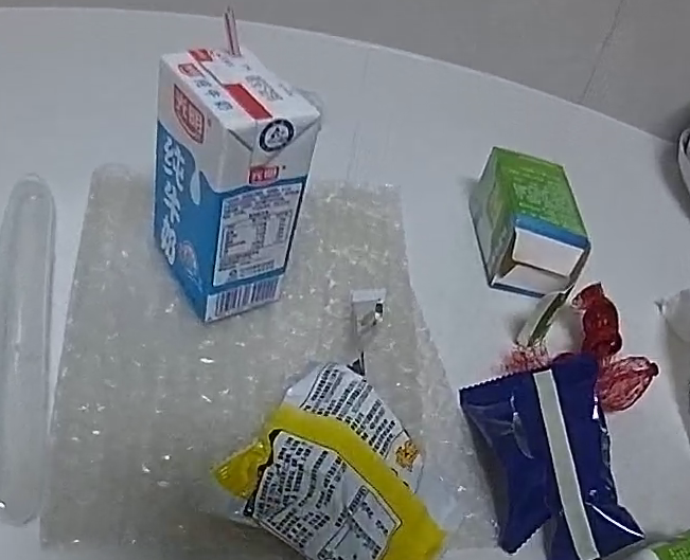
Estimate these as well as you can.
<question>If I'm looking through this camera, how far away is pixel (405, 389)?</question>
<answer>0.303 meters.</answer>
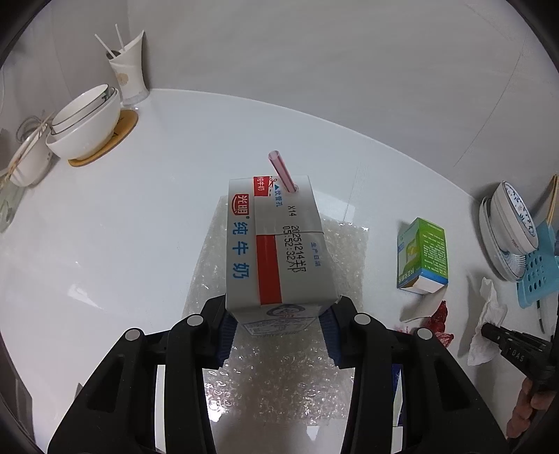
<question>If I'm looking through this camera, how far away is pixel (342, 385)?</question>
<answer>0.161 meters.</answer>
